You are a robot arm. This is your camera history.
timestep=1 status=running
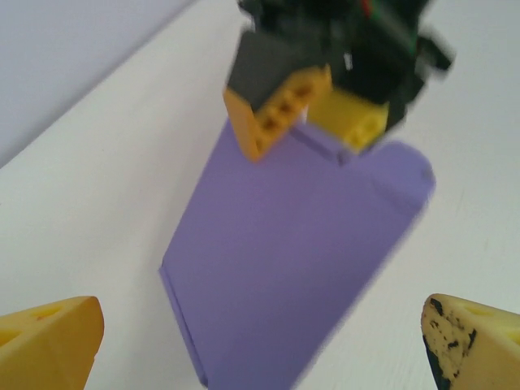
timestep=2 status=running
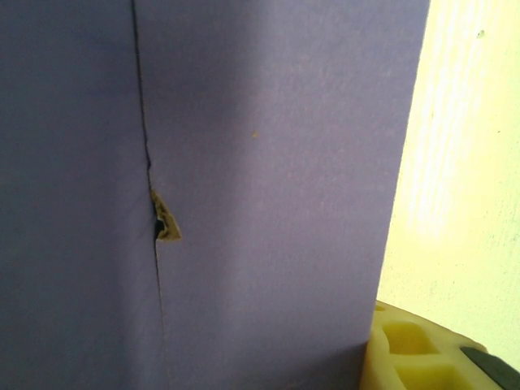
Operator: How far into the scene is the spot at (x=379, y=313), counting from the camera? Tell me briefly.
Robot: Approximately 7.7 cm.
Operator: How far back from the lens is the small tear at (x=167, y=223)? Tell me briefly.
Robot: Approximately 5.6 cm.
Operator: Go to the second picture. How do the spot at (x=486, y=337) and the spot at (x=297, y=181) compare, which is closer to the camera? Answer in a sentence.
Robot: That's the spot at (x=297, y=181).
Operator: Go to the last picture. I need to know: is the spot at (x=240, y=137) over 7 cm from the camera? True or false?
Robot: False.
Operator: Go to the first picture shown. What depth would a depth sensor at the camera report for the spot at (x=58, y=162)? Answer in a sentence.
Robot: It's about 40.3 cm away.
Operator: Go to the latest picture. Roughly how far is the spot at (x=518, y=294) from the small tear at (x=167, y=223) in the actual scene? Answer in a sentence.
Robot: It comes to 21.0 cm.
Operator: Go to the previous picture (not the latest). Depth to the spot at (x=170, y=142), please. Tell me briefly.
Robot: Roughly 40.0 cm from the viewpoint.
